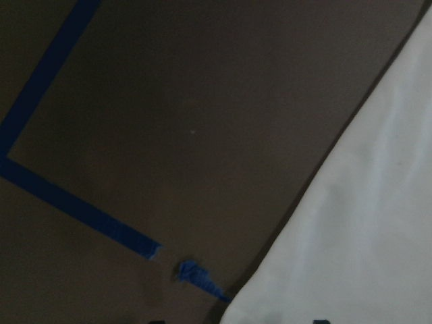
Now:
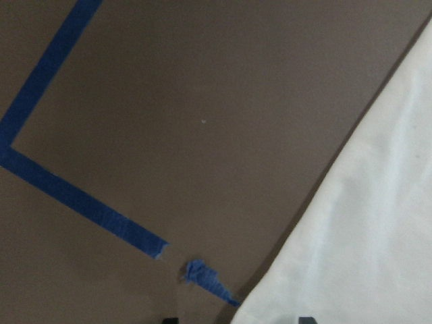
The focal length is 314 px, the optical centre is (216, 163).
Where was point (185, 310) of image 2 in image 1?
[179, 307]
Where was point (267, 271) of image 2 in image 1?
[255, 270]
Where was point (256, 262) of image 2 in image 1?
[245, 262]
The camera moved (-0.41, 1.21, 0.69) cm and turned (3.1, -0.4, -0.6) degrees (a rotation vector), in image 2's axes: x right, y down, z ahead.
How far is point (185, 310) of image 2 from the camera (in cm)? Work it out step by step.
Same point in image 1: (179, 307)
Lens distortion: small
Without the rotation = (179, 307) rotated by (-3.1, 0.4, 0.6) degrees = (179, 328)
Parallax in y = 328 − 310 = 18 px
Pixels from centre = 328 − 163 = 165 px
Depth = (focal length × move down − pixels from centre × move ahead) ÷ parallax = (314 × 1.21 − 165 × 0.69) ÷ 18 = (379.94 − 113.85) ÷ 18 = 266.09 ÷ 18 = 14.8 cm
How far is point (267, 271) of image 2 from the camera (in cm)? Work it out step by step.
Same point in image 1: (255, 270)
Lens distortion: small
Without the rotation = (255, 270) rotated by (-3.1, 0.4, 0.6) degrees = (257, 290)
Parallax in y = 290 − 271 = 19 px
Pixels from centre = 290 − 163 = 127 px
Depth = (focal length × move down − pixels from centre × move ahead) ÷ parallax = (314 × 1.21 − 127 × 0.69) ÷ 19 = (379.94 − 87.63) ÷ 19 = 292.31 ÷ 19 = 15.4 cm
